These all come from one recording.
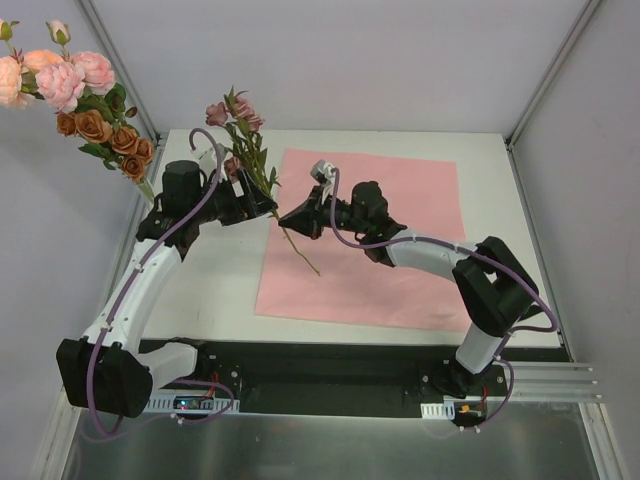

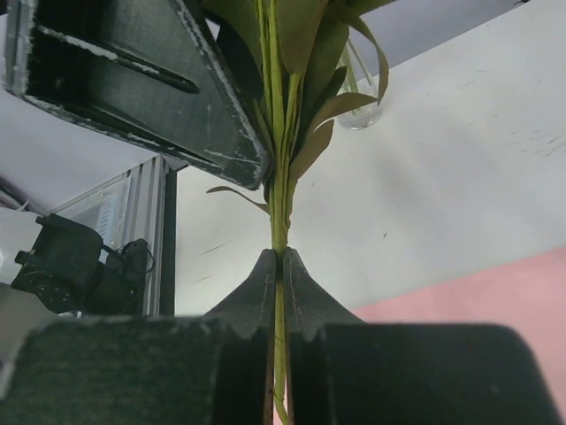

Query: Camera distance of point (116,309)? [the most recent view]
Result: 0.428 m
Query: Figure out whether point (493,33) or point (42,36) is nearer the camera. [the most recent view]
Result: Point (42,36)
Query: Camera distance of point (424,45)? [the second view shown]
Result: 0.607 m
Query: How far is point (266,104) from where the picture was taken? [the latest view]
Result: 0.123 m
